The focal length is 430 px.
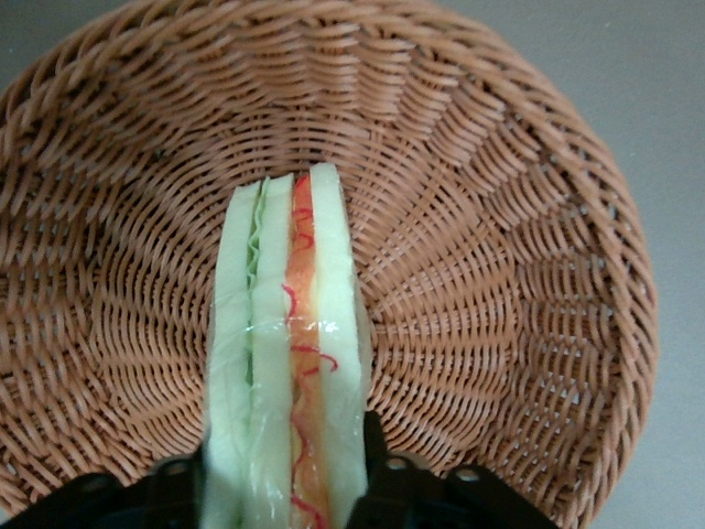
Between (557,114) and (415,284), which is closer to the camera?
(557,114)

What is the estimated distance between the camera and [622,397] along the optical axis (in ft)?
0.553

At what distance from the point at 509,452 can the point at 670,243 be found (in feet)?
0.438

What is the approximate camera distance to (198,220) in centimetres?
20.0

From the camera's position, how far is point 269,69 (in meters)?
0.168

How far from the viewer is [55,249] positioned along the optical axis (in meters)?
0.190

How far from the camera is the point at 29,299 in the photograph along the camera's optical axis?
0.624 feet

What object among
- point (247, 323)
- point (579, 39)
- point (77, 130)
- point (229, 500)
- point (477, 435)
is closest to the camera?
point (229, 500)

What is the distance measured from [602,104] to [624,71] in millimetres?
17

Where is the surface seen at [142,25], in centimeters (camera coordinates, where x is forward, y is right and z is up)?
(14.5, -7.3, 8.3)

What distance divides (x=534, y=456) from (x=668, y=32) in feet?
0.675

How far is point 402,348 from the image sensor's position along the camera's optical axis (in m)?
0.213

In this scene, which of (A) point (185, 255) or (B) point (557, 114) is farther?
(A) point (185, 255)

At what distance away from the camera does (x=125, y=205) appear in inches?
7.79

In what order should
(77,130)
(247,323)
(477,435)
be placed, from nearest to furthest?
(247,323) < (77,130) < (477,435)

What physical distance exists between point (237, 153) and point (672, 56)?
20.6 cm

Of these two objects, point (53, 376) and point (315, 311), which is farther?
point (53, 376)

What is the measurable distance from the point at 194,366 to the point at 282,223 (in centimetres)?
10.3

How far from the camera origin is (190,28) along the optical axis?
14.5 cm

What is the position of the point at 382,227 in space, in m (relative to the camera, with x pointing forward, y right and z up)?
(0.199, 0.013, 0.020)

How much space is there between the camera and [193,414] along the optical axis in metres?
0.223

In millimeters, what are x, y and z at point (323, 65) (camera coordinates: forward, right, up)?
(165, -13, 80)

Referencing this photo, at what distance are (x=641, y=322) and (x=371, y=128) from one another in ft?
0.442
